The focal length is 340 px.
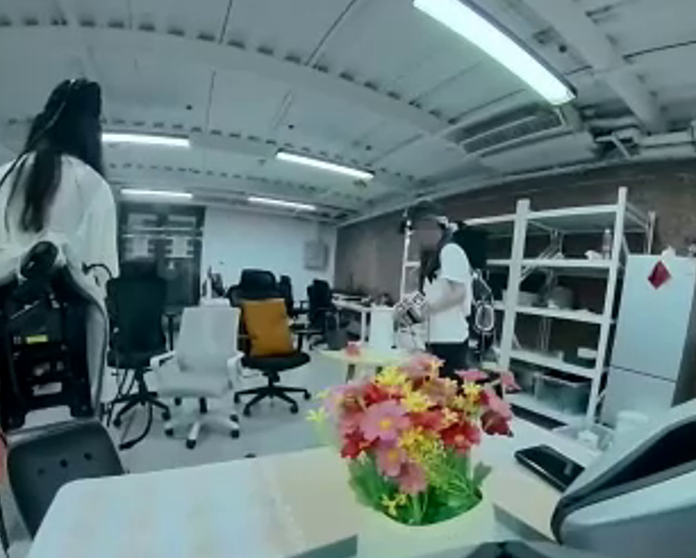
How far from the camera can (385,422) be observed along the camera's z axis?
203 mm

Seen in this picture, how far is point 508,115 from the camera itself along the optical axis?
2964mm

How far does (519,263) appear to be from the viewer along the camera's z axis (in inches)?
111.70

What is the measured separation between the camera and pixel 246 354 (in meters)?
2.898

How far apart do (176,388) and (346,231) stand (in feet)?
14.159

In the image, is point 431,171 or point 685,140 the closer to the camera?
point 685,140

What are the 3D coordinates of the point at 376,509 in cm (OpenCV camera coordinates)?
(1.0, 16.5, 22.1)

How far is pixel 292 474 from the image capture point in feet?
1.417

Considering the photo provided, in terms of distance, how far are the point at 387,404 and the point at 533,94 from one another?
3233 mm

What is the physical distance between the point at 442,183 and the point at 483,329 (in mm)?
3738

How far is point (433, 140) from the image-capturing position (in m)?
3.948

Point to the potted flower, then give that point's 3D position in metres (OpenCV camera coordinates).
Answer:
(415, 449), at (0.038, 0.111, 0.206)

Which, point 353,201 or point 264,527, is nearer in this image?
point 264,527

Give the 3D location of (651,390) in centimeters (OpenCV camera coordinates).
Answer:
(191.8, 63.7, 154.7)

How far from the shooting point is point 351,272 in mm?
5965

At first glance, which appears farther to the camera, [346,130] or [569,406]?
[346,130]

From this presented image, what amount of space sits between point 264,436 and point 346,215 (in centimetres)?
455.2

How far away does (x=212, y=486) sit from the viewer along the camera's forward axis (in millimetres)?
406
